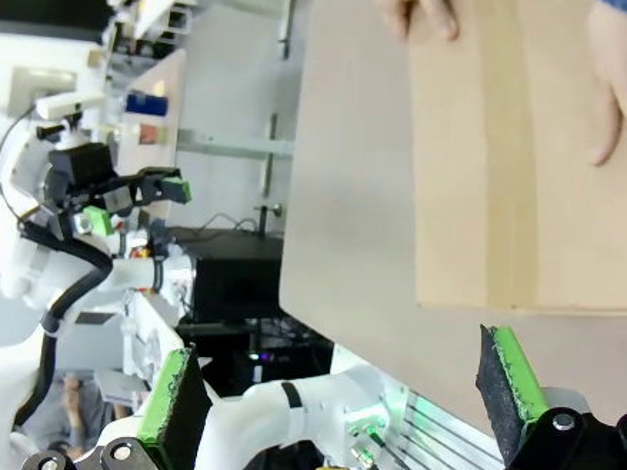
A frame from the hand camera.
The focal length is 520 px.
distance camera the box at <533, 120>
0.39m
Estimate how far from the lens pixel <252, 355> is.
2.15m
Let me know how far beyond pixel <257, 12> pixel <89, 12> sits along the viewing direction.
2.56m
